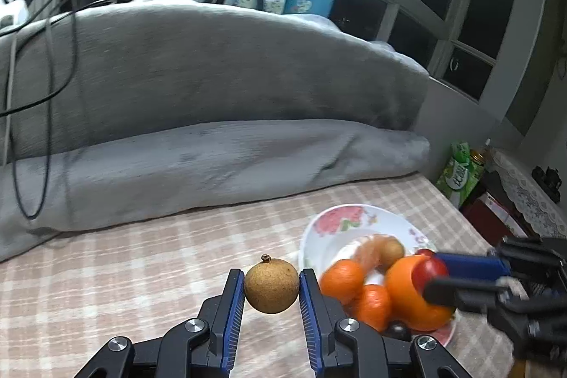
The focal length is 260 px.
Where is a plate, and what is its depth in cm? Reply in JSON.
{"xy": [331, 235], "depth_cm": 24.8}
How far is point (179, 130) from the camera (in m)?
0.233
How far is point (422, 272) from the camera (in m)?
0.128
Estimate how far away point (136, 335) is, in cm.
15.7
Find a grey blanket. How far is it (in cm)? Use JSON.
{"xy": [161, 66], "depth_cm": 19.3}
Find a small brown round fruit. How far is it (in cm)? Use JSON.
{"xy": [271, 282], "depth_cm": 10.6}
